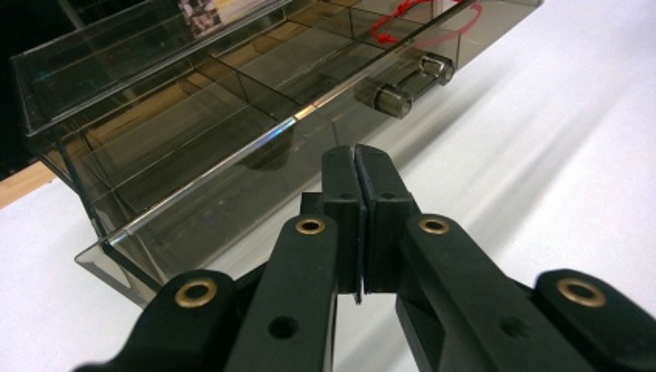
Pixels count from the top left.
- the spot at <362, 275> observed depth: 8.9 cm
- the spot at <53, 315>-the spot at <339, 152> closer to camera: the spot at <339, 152>
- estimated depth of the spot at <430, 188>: 19.7 cm
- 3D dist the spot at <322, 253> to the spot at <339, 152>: 4.8 cm
